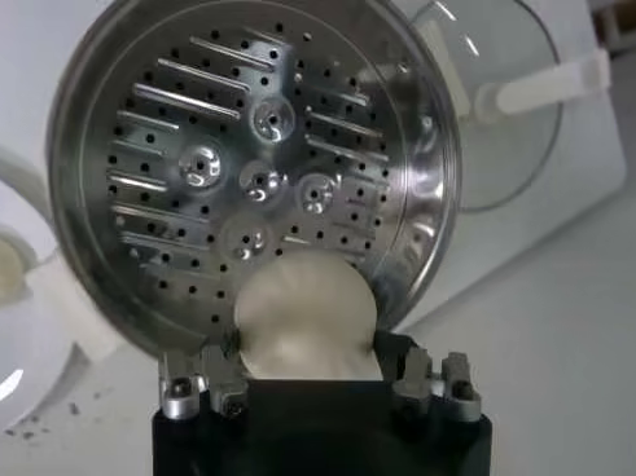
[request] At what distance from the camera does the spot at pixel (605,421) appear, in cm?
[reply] 40.4
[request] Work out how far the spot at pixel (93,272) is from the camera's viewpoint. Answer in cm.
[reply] 29.3
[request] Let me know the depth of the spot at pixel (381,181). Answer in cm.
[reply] 40.9
